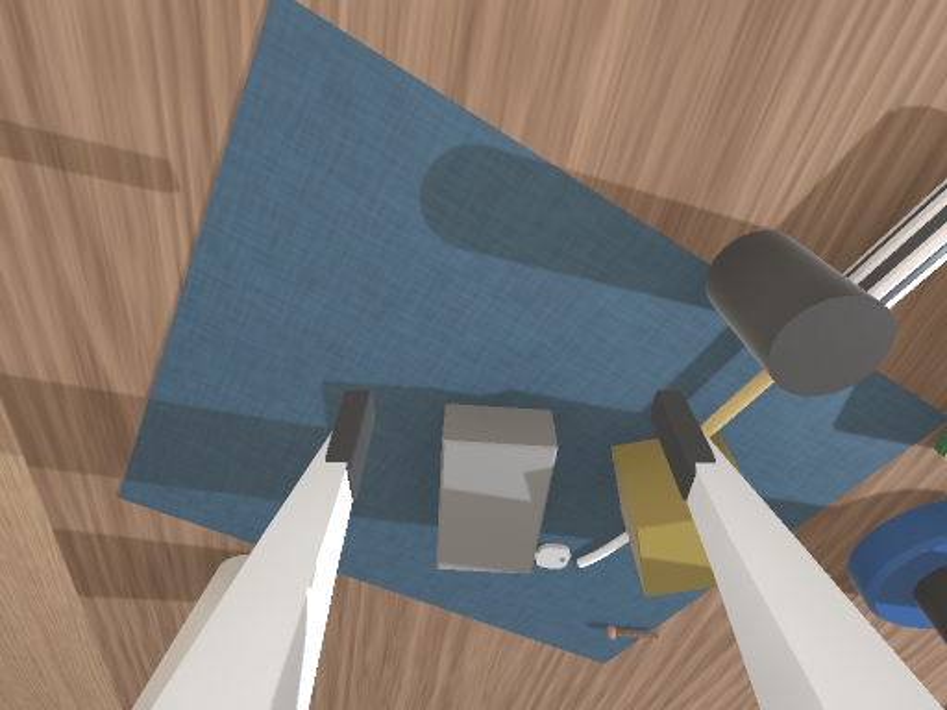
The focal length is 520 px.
Operator: aim check on the block at (492, 487), tolerance 5 centimetres
Return a boolean.
Robot: false
Operator: How long is a straight line from the fingertips to the screwdriver at (877, 276)? No need to be exact. Spell it out.
Robot: fifteen centimetres
Operator: Tell the distance of the fingers tips to the bolt at (629, 633). No need to be exact. Spell it out.
Robot: twenty-seven centimetres
Operator: is the cylinder at (799, 315) on the gripper's right side
Return a boolean.
Robot: true
Operator: I want to know the distance between the gripper fingertips and the key at (552, 555). No need to be exact. Spell it out.
Robot: nineteen centimetres
Operator: How far in front of the end effector tip, along its axis, is the cylinder at (799, 315)? No need to be exact. Spell it out.
Robot: two centimetres
Operator: Distance between end-effector fingertips and the cube at (661, 520)? No need to be exact. Spell it out.
Robot: eleven centimetres
